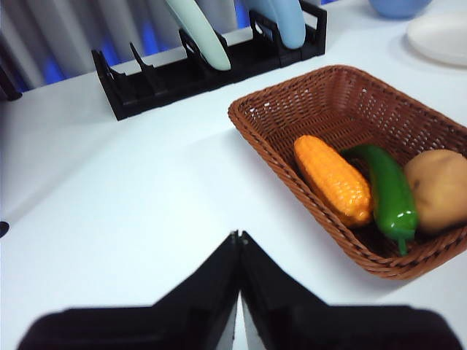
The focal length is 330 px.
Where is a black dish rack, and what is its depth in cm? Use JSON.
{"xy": [191, 82], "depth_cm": 57.6}
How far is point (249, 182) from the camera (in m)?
0.414
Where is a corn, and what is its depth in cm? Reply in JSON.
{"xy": [333, 179], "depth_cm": 31.6}
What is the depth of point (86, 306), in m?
0.319
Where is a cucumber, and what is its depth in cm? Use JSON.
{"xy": [388, 192], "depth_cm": 27.8}
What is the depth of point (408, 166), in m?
0.309
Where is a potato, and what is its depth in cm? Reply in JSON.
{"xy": [439, 189], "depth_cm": 27.1}
